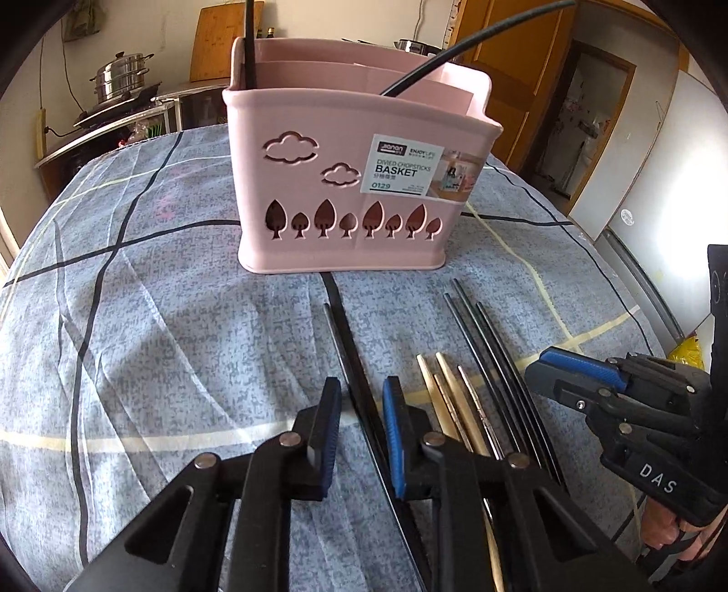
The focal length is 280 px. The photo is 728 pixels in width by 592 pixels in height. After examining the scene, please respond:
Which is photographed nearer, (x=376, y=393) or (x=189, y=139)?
(x=376, y=393)

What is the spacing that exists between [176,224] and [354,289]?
151 millimetres

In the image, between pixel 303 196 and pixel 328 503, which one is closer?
pixel 328 503

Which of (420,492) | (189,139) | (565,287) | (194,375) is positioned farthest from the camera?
(189,139)

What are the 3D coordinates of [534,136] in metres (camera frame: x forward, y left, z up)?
(1.267, -1.119, 1.133)

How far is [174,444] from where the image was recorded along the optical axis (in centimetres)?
9.4

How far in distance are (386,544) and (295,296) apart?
0.442 feet

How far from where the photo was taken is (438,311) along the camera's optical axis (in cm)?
16.7

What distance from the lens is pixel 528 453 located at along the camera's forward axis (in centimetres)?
11.7

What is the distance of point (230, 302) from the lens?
0.472ft

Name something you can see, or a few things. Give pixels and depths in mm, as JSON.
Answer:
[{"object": "pale wooden chopsticks", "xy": [443, 391], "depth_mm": 133}, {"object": "lone black chopstick", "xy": [350, 364], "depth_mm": 136}, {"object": "pink basket", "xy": [318, 191], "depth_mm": 134}, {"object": "table", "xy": [136, 328], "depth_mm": 121}]

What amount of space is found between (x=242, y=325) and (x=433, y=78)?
21.5cm

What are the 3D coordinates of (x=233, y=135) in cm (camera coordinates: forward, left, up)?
(10.1, 5.9, 8.3)

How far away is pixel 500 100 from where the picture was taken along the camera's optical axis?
1.041 meters

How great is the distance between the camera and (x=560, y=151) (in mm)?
2368

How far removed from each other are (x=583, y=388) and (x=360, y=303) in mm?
130

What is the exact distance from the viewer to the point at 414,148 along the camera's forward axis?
121 millimetres

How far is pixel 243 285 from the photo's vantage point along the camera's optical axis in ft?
0.500
